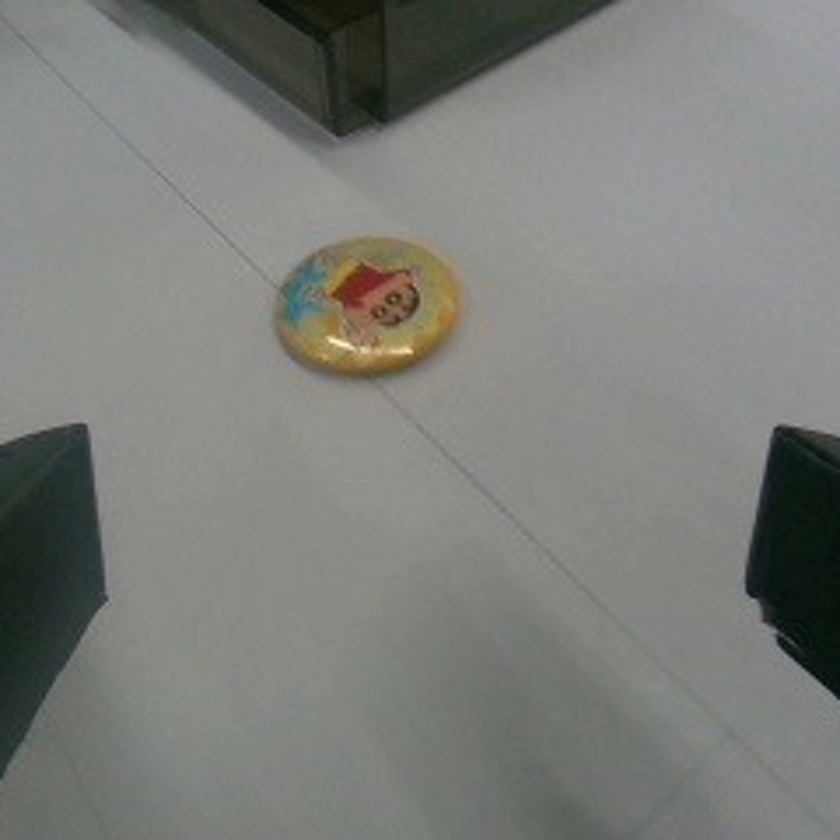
I'd like to know the width of the small round yellow badge. Tell me briefly. -> Something like 4.3 cm.
Compute the depth of the small round yellow badge in camera coordinates. Tell me briefly. -> Approximately 18.1 cm.
